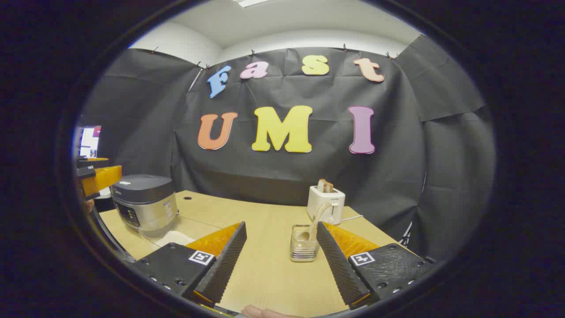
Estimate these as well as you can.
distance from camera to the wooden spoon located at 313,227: 35.2 centimeters.
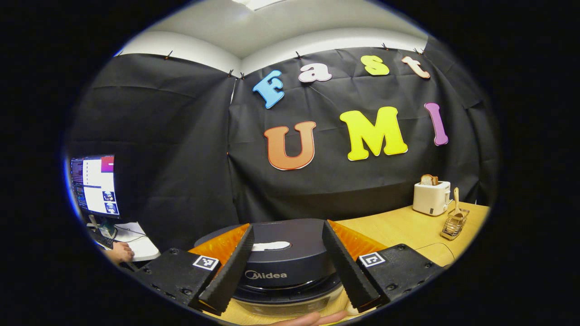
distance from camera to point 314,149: 72.8 centimeters.
